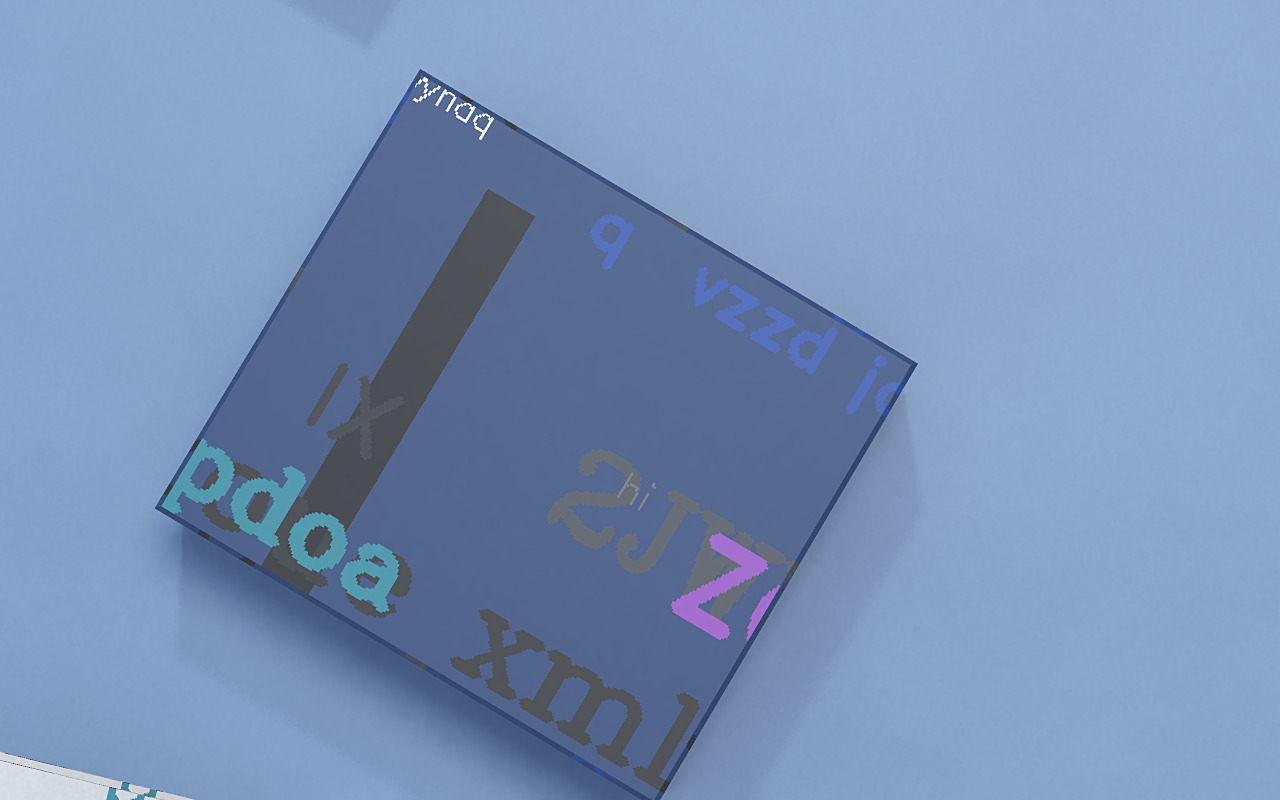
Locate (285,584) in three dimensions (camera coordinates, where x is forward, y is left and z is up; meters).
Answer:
(0.427, 0.050, -0.026)

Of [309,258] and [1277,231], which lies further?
[1277,231]

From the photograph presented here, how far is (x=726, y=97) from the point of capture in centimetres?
45.9

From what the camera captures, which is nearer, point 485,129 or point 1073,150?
point 485,129

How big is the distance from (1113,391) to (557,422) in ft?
0.289

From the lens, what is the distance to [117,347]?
456 millimetres

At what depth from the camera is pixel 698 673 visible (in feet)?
1.396

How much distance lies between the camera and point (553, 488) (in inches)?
16.82

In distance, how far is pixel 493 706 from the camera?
426mm

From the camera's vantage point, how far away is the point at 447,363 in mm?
428

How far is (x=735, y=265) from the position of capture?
42.9 centimetres

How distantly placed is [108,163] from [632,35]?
0.269 ft

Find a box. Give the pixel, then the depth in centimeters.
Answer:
(537, 437), 42.8 centimeters

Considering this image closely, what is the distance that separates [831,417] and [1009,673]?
5.4 centimetres

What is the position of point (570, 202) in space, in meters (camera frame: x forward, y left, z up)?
(0.430, 0.010, 0.028)

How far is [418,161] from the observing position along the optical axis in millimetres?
430

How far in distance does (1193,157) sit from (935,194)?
4.0cm
